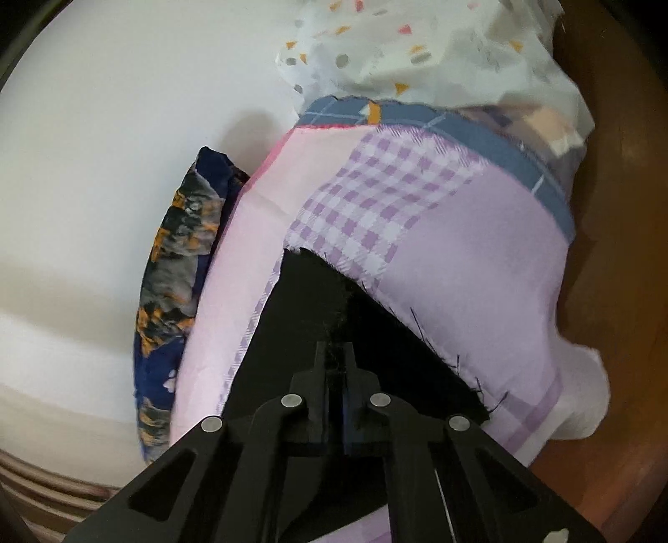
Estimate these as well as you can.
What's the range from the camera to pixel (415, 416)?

69 millimeters

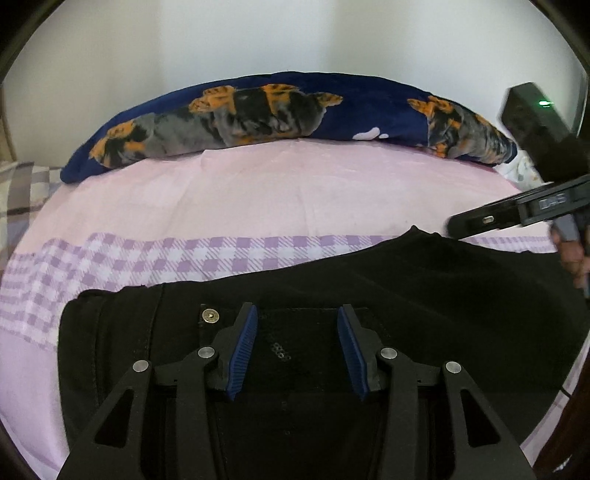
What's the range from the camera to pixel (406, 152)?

377 millimeters

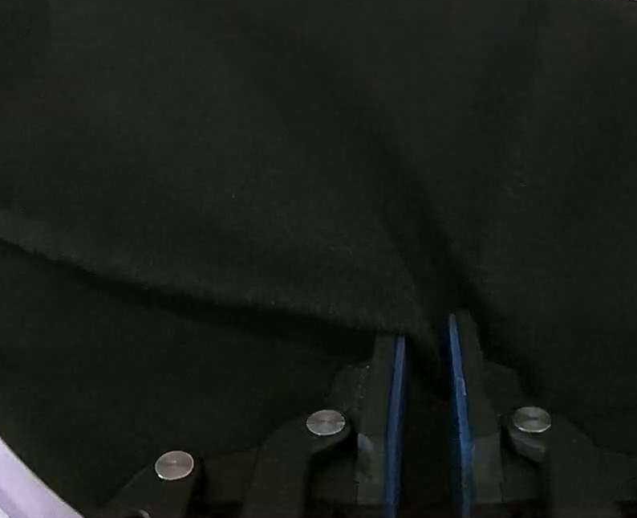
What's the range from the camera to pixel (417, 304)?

149 millimeters

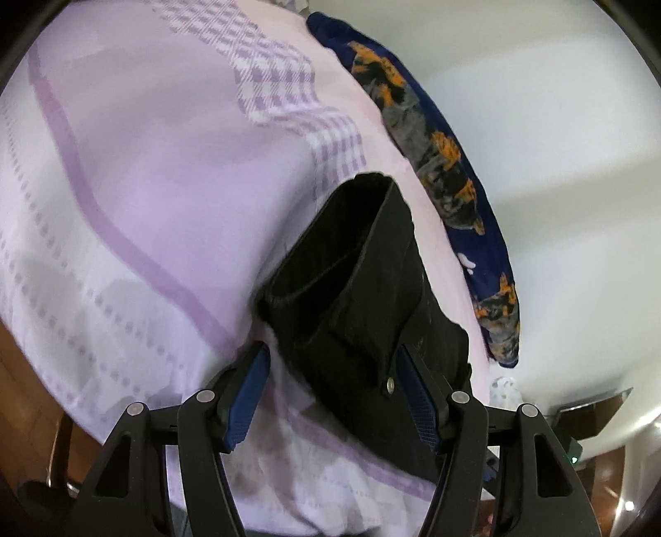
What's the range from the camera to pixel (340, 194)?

182 millimeters

